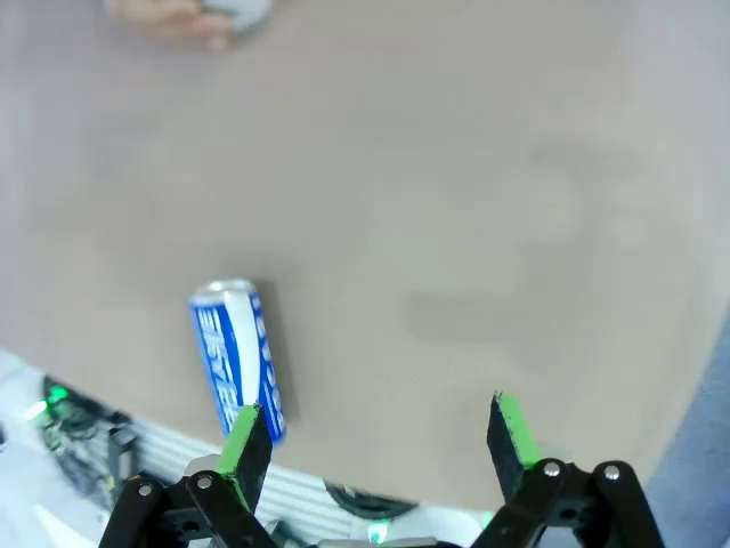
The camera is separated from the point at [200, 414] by 343 mm.
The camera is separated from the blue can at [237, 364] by 259 mm.
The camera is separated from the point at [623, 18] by 181 mm.
